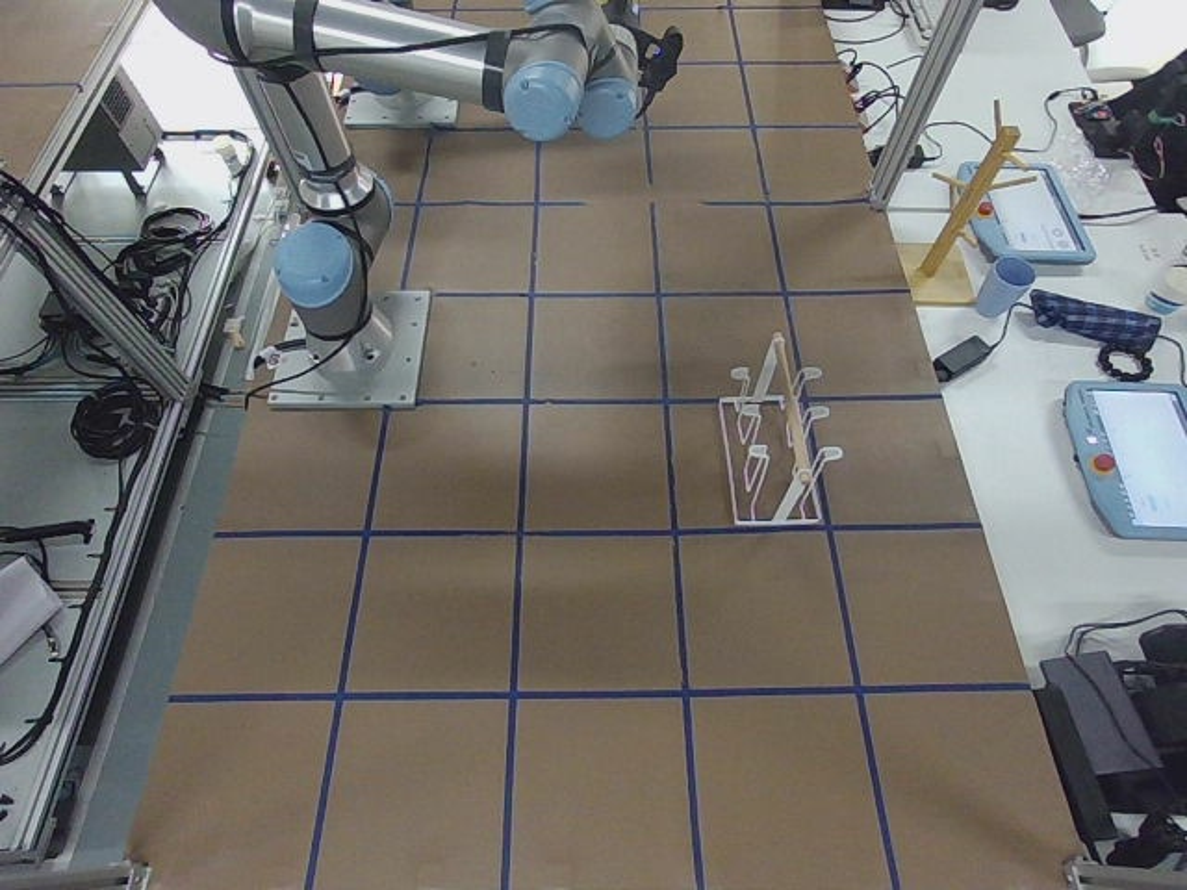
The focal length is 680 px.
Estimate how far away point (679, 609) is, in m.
1.00
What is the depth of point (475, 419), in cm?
116.1
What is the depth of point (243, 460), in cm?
112.4
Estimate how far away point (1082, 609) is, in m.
1.07
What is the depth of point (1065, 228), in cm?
143.9
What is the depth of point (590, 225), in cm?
139.0
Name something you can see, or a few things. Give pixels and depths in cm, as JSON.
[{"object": "aluminium frame post", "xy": [950, 36], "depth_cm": 110.1}, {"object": "wooden mug tree stand", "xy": [944, 269], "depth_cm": 140.3}, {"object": "blue checkered cloth", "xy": [1052, 310], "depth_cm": 131.9}, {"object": "white wire cup rack", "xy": [772, 475], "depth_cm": 110.5}, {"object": "black beaded bracelet", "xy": [1102, 358], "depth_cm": 130.9}, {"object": "grey control box", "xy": [125, 134], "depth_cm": 220.4}]
